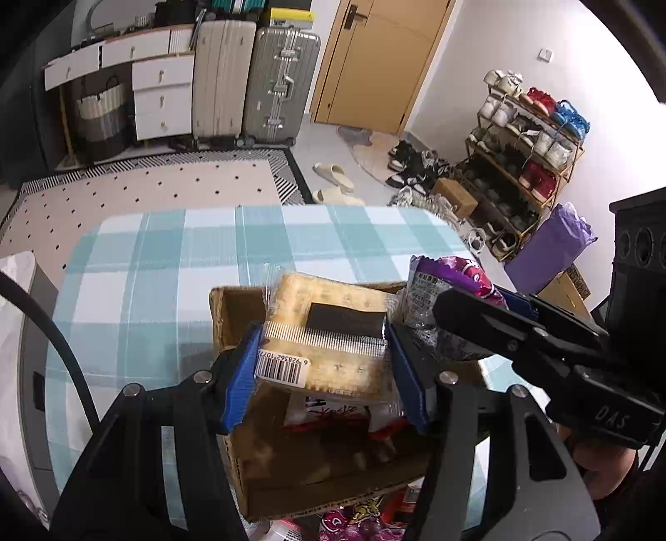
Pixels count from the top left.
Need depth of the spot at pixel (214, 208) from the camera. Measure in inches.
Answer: Approx. 14.5 inches.
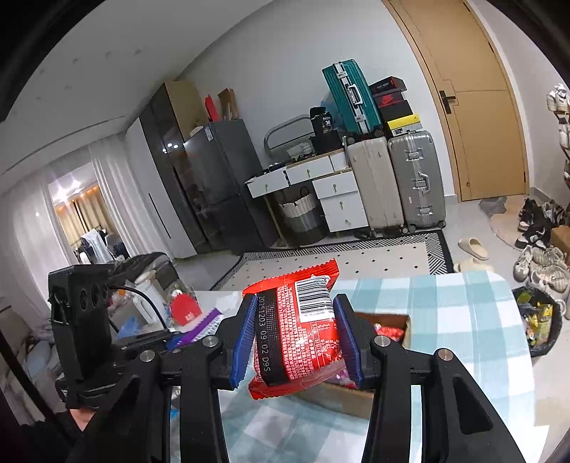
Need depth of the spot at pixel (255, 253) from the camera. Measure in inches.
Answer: Approx. 93.2 inches.
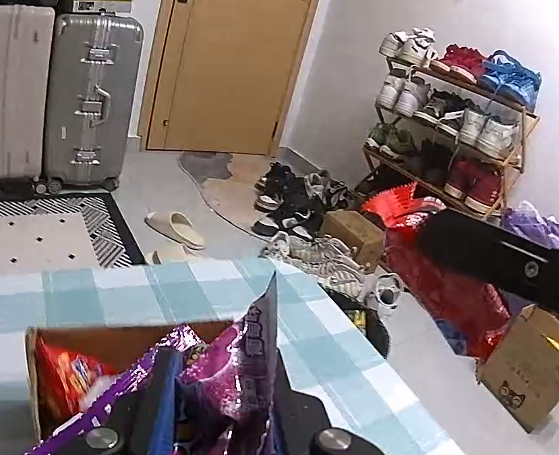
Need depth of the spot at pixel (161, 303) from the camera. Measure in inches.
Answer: Approx. 24.5 inches.
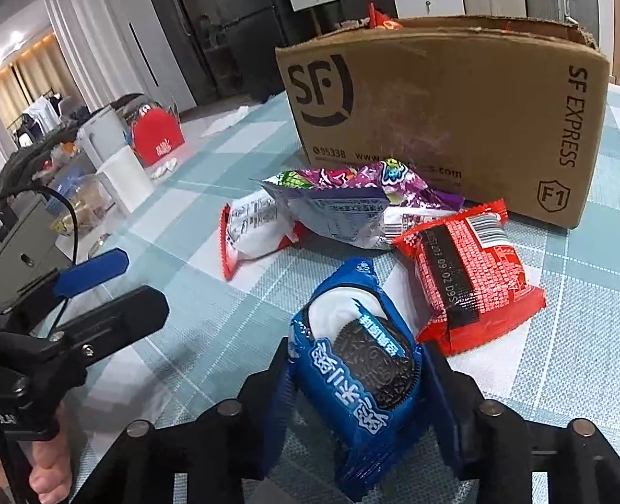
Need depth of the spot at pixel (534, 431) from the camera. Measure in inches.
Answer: Approx. 2.3 inches.
